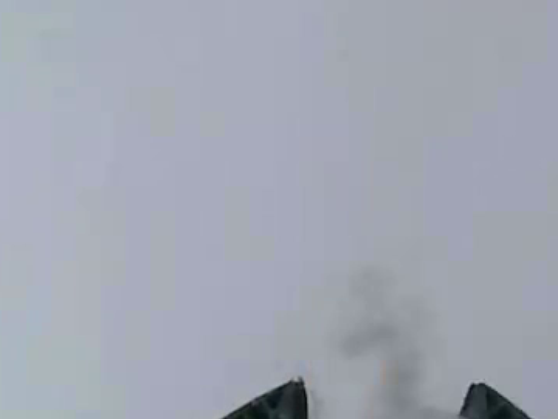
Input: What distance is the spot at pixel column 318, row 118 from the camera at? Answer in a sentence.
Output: It's 14.9 inches away.
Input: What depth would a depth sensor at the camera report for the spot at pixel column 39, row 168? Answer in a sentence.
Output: It's 18.8 inches away.
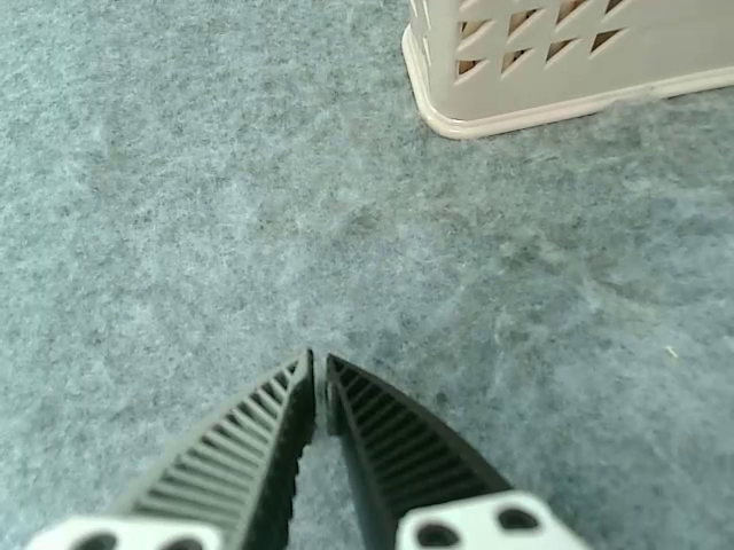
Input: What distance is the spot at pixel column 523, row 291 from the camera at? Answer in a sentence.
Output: It's 6.2 inches away.
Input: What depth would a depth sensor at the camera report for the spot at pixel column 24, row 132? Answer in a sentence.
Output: It's 8.0 inches away.
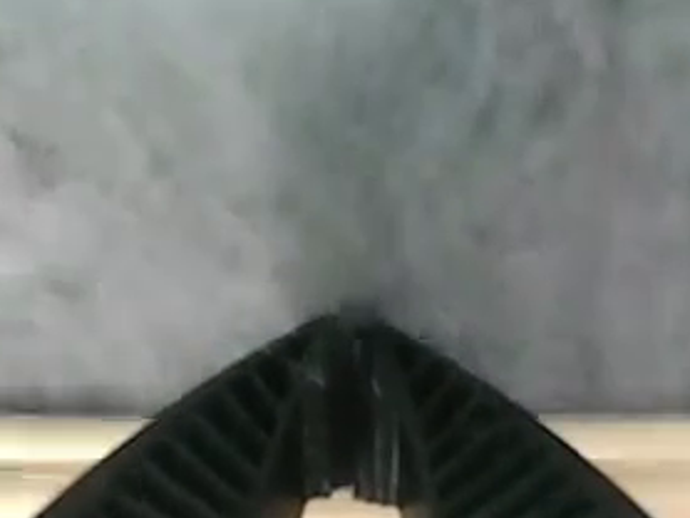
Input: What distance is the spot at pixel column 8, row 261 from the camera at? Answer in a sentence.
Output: It's 4.8 inches away.
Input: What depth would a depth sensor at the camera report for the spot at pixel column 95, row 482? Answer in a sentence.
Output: It's 4.1 inches away.
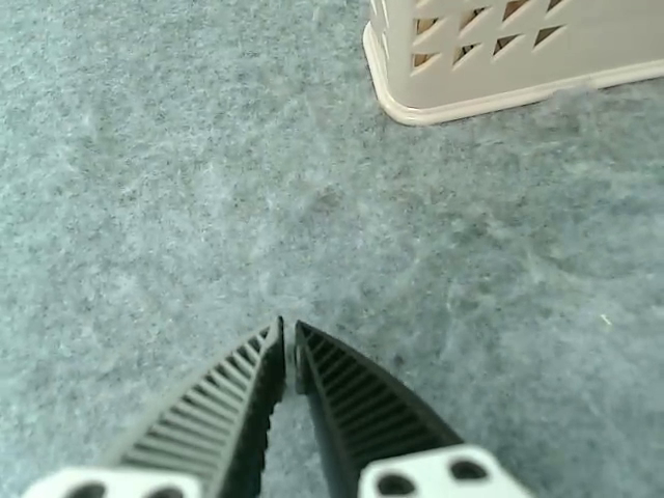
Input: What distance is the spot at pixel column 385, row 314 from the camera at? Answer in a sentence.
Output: It's 6.1 inches away.
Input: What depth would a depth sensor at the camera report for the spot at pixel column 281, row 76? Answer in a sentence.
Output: It's 7.8 inches away.
